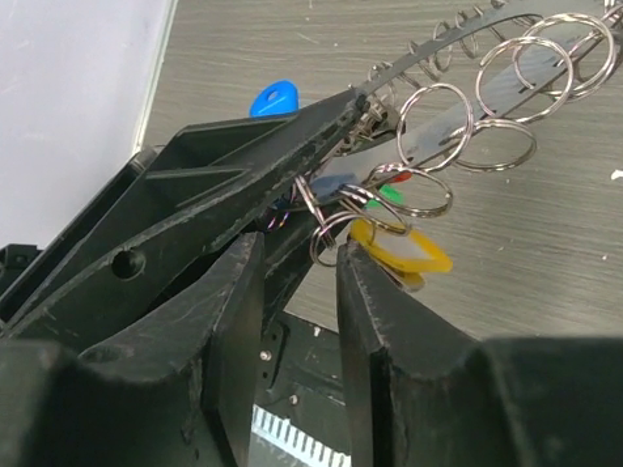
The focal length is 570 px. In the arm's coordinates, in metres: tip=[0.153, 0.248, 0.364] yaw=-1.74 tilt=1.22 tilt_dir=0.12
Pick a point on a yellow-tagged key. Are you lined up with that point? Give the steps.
Yellow-tagged key: pixel (407, 253)
Going straight down, the gripper lands at: (596, 300)
Error right in the image ≈ 0.013 m, after correcting for the viewing angle (in raw pixels, the point is left of the landing spot)
Error up in the image ≈ 0.003 m
Image right, in the arm's axes = (cos(yaw), sin(yaw)) = (cos(-1.74), sin(-1.74)) = (-0.168, -0.986)
Image up, in the arm's axes = (-sin(yaw), cos(yaw)) = (0.986, -0.168)
Move = error right × image right + error up × image up = 0.013 × (-0.168, -0.986) + 0.003 × (0.986, -0.168) = (0.001, -0.013) m
New position = tip + move = (0.153, 0.248) + (0.001, -0.013) = (0.154, 0.235) m
Distance to move = √(0.001² + (-0.013)²) = 0.013 m
Lined up (within 0.02 m)? 0.013 < 0.02, so yes
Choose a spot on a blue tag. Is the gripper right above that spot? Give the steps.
Blue tag: pixel (268, 98)
Going straight down, the gripper lands at: (596, 300)
Error right in the image ≈ -0.047 m
Error up in the image ≈ 0.070 m
Image right, in the arm's axes = (cos(yaw), sin(yaw)) = (cos(-1.74), sin(-1.74)) = (-0.168, -0.986)
Image up, in the arm's axes = (-sin(yaw), cos(yaw)) = (0.986, -0.168)
Move = error right × image right + error up × image up = -0.047 × (-0.168, -0.986) + 0.070 × (0.986, -0.168) = (0.077, 0.035) m
New position = tip + move = (0.153, 0.248) + (0.077, 0.035) = (0.230, 0.283) m
Distance to move = √(0.077² + 0.035²) = 0.085 m
Lined up (within 0.02 m)? 0.085 ≥ 0.02, so no
